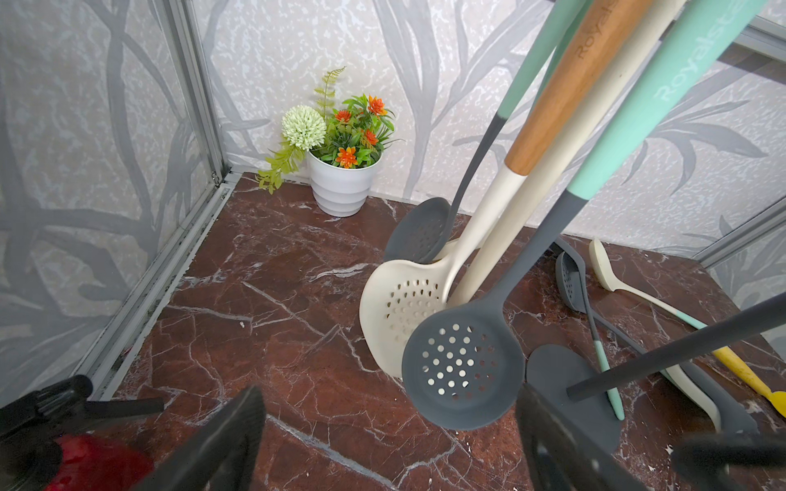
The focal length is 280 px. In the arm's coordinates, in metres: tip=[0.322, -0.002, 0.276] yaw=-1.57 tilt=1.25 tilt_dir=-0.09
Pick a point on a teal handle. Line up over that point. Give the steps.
Teal handle: at (713, 21)
Going straight down, the gripper lands at: (329, 484)
Offset right in the image ≈ 0.091 m
Offset up in the image ≈ 0.091 m
Image right, in the arm's axes = (cos(yaw), sin(yaw)) = (cos(-1.57), sin(-1.57)) = (0.001, -1.000)
Image up, in the arm's axes = (-sin(yaw), cos(yaw)) = (1.000, 0.001)
Move = offset right * image right + offset up * image up = 0.091 * (0.001, -1.000) + 0.091 * (1.000, 0.001) = (0.091, -0.091) m
New position = tip + move = (0.322, -0.002) + (0.091, -0.091) = (0.413, -0.093) m
Length of the move = sqrt(0.091^2 + (-0.091)^2) = 0.129 m
Already lined up (within 0.02 m)? 0.129 >= 0.02, so no
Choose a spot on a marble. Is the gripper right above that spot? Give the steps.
Marble: at (258, 321)
Going straight down, the gripper lands at: (329, 484)
Offset right in the image ≈ -0.118 m
Offset up in the image ≈ 0.156 m
Image right, in the arm's axes = (cos(yaw), sin(yaw)) = (cos(-1.57), sin(-1.57)) = (0.001, -1.000)
Image up, in the arm's axes = (-sin(yaw), cos(yaw)) = (1.000, 0.001)
Move = offset right * image right + offset up * image up = -0.118 * (0.001, -1.000) + 0.156 * (1.000, 0.001) = (0.156, 0.118) m
New position = tip + move = (0.322, -0.002) + (0.156, 0.118) = (0.478, 0.116) m
Length of the move = sqrt(0.156^2 + 0.118^2) = 0.196 m
Lined up (within 0.02 m)? 0.196 >= 0.02, so no
